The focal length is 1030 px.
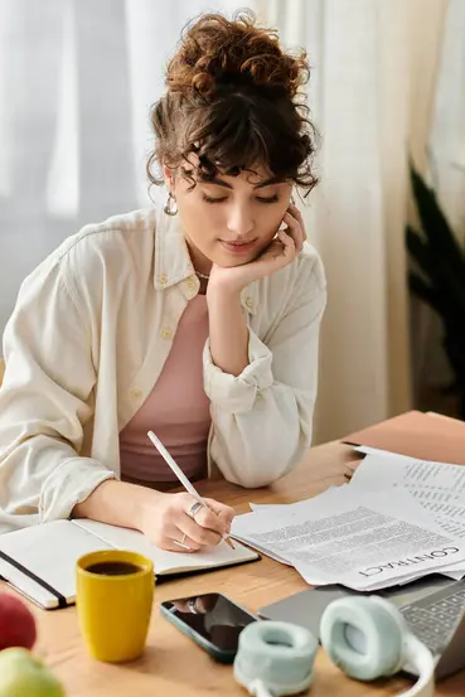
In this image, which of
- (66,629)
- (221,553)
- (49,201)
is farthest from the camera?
(49,201)

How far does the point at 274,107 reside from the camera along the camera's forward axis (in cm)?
136

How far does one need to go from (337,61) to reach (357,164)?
249mm

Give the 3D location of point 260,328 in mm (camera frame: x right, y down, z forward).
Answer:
(43, -31, 1591)

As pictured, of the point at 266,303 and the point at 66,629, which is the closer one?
the point at 66,629

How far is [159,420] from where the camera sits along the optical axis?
1.54 m

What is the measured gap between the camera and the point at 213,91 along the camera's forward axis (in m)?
1.35

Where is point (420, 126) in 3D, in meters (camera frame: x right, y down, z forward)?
(0.50, -0.59, 2.74)

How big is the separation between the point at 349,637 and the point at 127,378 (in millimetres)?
679

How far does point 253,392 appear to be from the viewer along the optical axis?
4.82 ft

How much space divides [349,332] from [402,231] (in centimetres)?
32

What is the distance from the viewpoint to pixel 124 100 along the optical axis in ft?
6.85

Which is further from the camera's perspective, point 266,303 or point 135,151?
point 135,151

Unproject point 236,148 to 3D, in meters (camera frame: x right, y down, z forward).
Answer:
(0.00, -0.25, 1.31)

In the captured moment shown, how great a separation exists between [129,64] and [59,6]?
183mm

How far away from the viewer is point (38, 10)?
6.36ft

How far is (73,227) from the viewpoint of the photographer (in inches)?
81.6

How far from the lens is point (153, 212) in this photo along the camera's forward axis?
60.6 inches

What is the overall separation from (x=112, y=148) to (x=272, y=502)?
98cm

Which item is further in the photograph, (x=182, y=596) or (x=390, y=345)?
(x=390, y=345)

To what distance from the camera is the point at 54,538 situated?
1.17 meters

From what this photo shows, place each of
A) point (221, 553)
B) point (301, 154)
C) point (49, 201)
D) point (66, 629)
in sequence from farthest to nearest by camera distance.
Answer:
point (49, 201) → point (301, 154) → point (221, 553) → point (66, 629)

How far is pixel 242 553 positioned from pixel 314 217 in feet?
4.54
